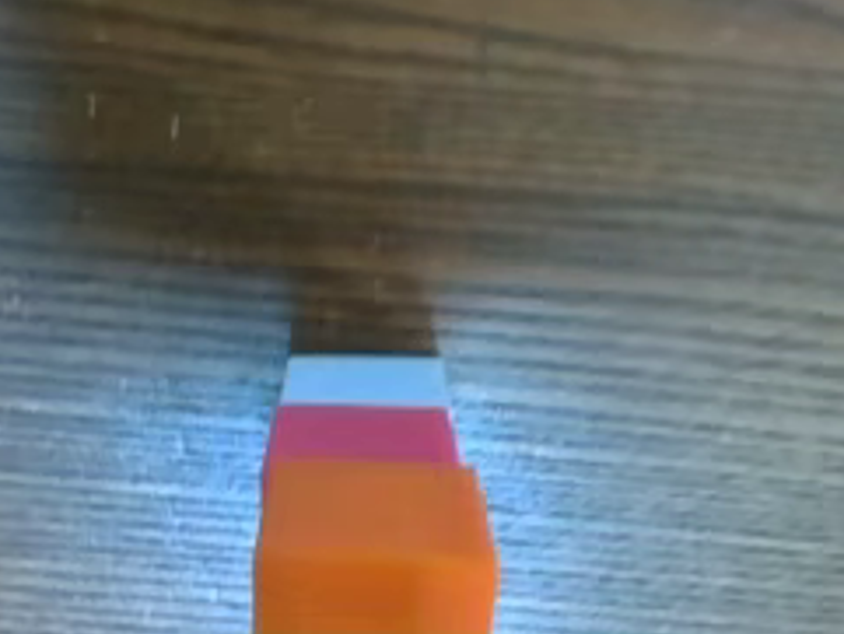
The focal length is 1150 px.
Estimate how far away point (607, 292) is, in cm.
18.7
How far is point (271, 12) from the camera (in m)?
0.171
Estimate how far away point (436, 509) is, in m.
0.127
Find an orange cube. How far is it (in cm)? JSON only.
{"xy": [379, 558], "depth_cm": 11.8}
